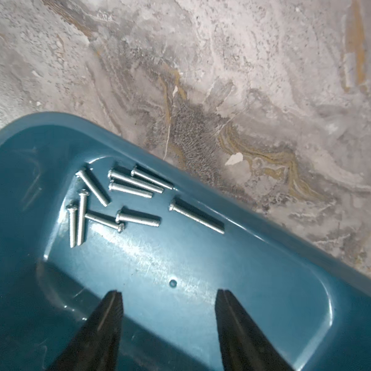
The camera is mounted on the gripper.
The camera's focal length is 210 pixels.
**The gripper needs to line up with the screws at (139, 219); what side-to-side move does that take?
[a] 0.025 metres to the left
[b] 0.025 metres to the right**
a

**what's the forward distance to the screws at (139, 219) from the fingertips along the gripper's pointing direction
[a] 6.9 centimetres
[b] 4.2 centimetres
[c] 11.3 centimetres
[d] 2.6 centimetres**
a

